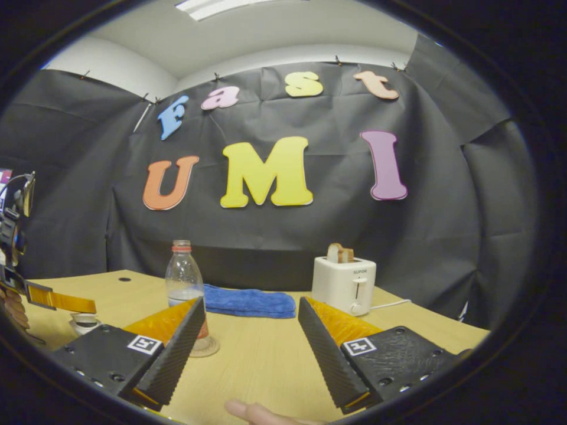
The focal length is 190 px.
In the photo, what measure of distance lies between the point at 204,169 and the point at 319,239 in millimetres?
632

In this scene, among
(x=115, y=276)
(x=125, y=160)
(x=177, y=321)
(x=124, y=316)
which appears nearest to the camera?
(x=177, y=321)

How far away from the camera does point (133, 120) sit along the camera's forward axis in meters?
1.046

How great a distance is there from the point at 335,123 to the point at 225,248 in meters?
0.744

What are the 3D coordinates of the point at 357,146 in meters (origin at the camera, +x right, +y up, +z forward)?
(0.285, 0.281, 0.641)

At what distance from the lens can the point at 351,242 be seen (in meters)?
0.624

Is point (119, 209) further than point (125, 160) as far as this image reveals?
No

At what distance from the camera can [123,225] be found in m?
0.865

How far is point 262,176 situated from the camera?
2.419 ft

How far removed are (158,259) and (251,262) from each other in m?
0.508

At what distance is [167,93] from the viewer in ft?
4.443

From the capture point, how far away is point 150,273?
2.534ft

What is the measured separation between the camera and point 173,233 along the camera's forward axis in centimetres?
78.2

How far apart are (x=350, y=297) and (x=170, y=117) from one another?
1.522 m

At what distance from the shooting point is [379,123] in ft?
2.072

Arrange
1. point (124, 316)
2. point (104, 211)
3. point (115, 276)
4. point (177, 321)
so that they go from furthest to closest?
point (104, 211)
point (115, 276)
point (124, 316)
point (177, 321)

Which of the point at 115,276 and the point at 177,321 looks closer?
the point at 177,321

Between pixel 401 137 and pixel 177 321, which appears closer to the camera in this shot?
pixel 177 321

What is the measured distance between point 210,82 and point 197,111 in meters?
0.371

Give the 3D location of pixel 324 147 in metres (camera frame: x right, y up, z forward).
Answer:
(0.166, 0.282, 0.690)

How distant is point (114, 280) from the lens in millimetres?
498

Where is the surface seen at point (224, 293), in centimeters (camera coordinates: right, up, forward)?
(-17.1, -28.2, 51.0)

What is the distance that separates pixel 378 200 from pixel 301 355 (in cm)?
55.7
